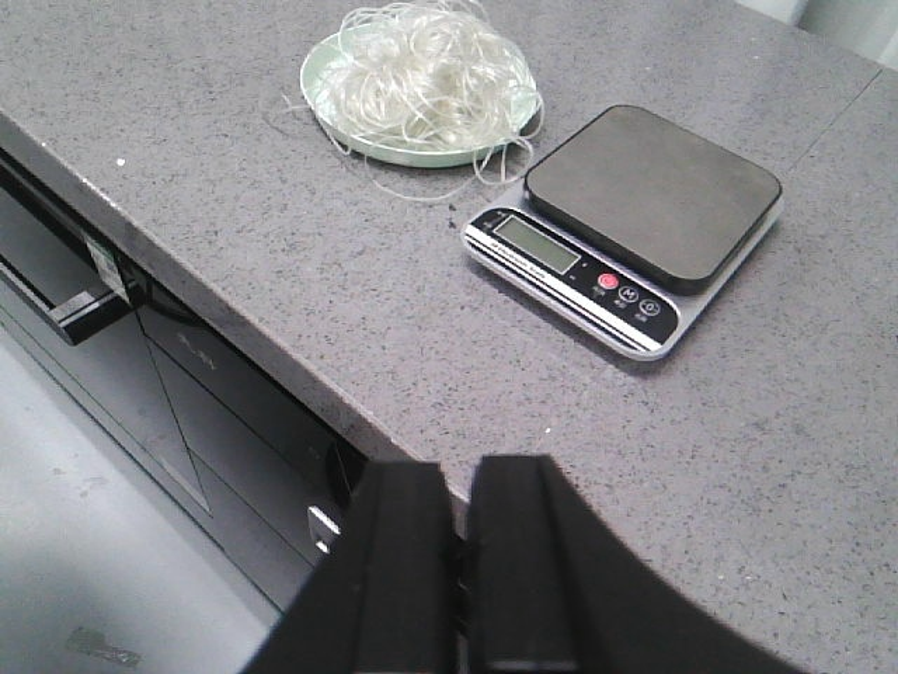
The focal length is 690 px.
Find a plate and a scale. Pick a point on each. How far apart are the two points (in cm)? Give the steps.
Plate: pixel (326, 52), depth ≈ 56.3 cm
Scale: pixel (625, 230), depth ≈ 42.9 cm
Offset across the image ≈ 26.3 cm
Depth offset = 56.3 − 42.9 = 13.4 cm
Total distance = √(offset across the image² + depth offset²) = √(26.3² + 13.4²) = 29.5 cm
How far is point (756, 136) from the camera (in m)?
0.575
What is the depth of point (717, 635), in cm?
6.8
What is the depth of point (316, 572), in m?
0.082
